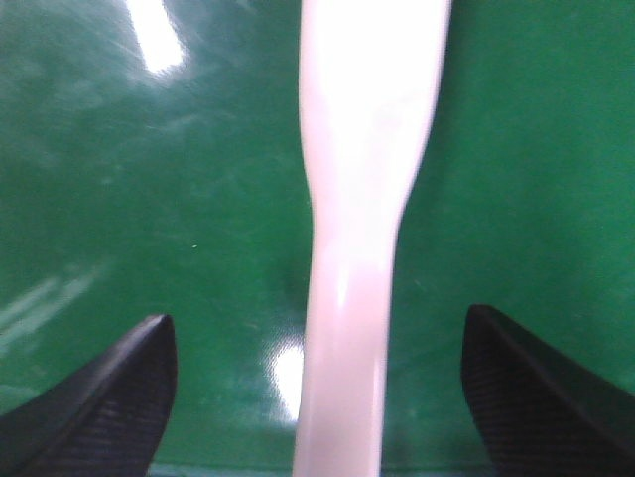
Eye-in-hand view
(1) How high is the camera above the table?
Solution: 19.7 centimeters
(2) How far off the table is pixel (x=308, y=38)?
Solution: 5.2 centimeters
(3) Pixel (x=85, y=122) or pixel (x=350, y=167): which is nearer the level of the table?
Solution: Pixel (x=85, y=122)
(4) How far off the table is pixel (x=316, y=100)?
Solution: 5.5 centimeters
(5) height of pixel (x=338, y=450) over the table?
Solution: 7.3 centimeters
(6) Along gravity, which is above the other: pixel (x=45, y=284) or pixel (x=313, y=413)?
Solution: Pixel (x=313, y=413)
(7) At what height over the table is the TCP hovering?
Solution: 9.0 centimeters
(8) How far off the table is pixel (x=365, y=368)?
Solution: 7.1 centimeters
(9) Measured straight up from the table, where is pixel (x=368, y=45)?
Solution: 5.8 centimeters
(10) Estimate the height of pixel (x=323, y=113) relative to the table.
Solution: 5.7 centimeters
